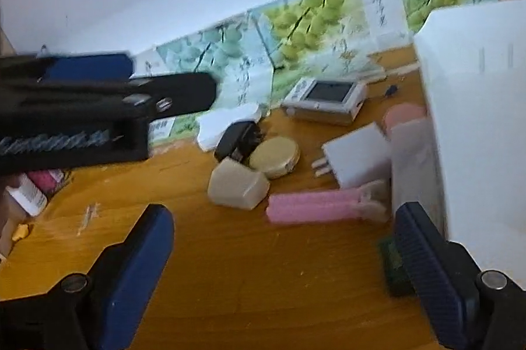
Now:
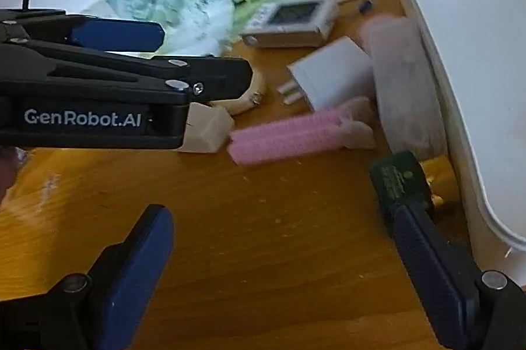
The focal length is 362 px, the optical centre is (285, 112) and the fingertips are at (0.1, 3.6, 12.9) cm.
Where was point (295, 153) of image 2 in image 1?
[320, 220]
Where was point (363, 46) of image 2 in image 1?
[386, 133]
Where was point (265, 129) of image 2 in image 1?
[297, 197]
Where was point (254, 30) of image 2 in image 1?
[293, 103]
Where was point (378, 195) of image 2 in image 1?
[384, 263]
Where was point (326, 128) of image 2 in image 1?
[348, 203]
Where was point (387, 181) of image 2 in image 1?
[392, 254]
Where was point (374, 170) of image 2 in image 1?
[382, 244]
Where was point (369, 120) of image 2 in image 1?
[383, 199]
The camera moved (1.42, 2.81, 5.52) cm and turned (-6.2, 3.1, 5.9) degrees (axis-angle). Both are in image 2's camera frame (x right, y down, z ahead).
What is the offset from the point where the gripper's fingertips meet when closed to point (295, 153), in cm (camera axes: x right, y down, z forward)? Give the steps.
Match in image 1: (320, 220)
Lens distortion: too large to triangulate
Estimated depth ≈ 25.3 cm
Right of the camera = (x - centre x) × depth / focal length = (295 - 285) × 25.3 / 362 = 0.7 cm
Down from the camera = (y - centre y) × depth / focal length = (153 - 112) × 25.3 / 362 = 2.9 cm
Offset = (right, down, depth) - fingertips = (0.7, 2.9, 25.3) - (0.1, 3.6, 12.9) = (0.6, -0.7, 12.4) cm
Between the fingers? no
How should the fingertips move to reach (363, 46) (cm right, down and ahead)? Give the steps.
Match in image 1: (386, 133)
Lens distortion: too large to triangulate
Estimated depth ≈ 30.1 cm
Right of the camera ≈ 6.7 cm
Down from the camera ≈ -5.7 cm
Offset = (right, down, depth) - fingertips = (6.7, -5.7, 30.1) - (0.1, 3.6, 12.9) = (6.6, -9.3, 17.2) cm
Between the fingers? no
